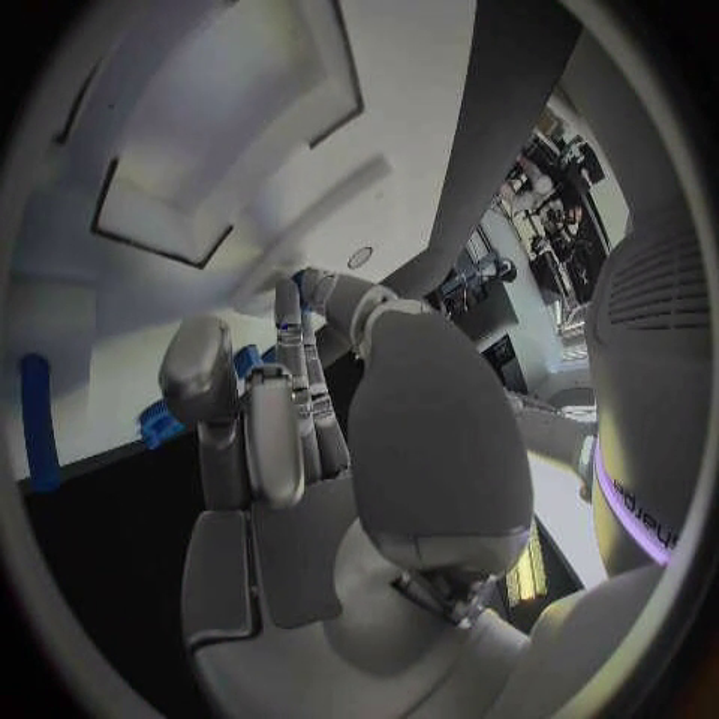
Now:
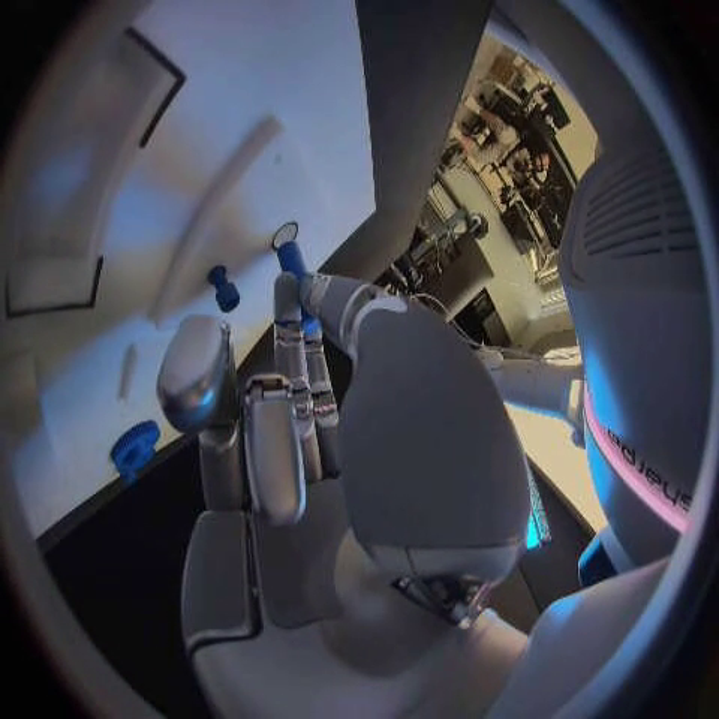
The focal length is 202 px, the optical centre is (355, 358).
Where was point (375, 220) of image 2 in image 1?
[422, 256]
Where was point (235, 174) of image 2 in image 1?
[346, 196]
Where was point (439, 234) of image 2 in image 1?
[468, 273]
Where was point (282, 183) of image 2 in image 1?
[373, 213]
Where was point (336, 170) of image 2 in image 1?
[411, 211]
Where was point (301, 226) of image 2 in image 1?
[374, 251]
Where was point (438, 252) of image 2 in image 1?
[465, 291]
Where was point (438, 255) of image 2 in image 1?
[465, 294]
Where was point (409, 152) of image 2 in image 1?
[465, 202]
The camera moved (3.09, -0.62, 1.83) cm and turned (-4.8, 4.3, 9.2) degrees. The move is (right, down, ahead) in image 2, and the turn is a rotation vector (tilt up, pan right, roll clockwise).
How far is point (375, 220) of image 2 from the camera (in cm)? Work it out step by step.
Match in image 1: (422, 256)
Lens distortion: too large to triangulate
Depth by eye ≈ 24.3 cm
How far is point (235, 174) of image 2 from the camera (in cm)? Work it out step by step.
Match in image 1: (346, 196)
Lens distortion: too large to triangulate
Depth by eye ≈ 6.6 cm
